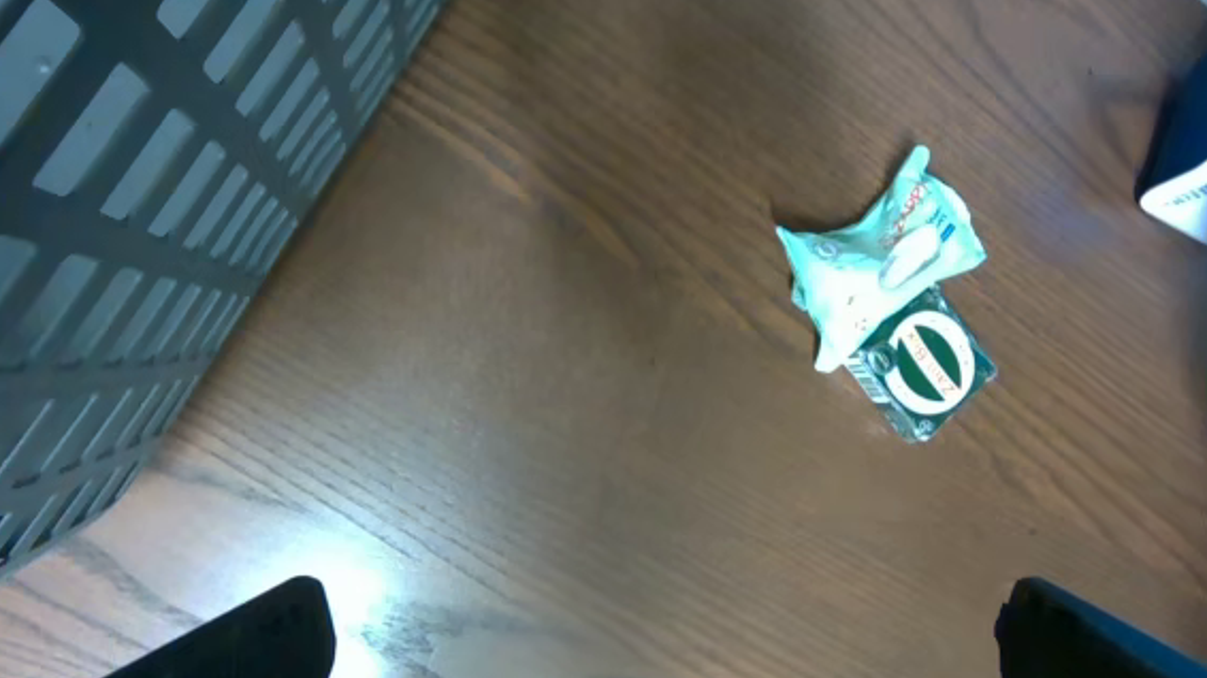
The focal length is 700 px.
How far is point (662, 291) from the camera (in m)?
0.365
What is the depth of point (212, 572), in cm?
31.5
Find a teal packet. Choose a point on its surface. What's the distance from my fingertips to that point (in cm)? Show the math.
Where the fingertips would meet: pixel (653, 620), depth ≈ 9.5 cm
Teal packet: pixel (922, 365), depth ≈ 37.5 cm
Ahead = object depth − fingertip depth = 37.5 − 9.5 = 28.0 cm
Right of the fingertips ≈ 14.3 cm
Down from the fingertips ≈ -3.9 cm
Total distance = √(ahead² + right² + down²) = √(28.0² + 14.3² + (-3.9)²) = 31.7 cm
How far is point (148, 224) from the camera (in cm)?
18.3
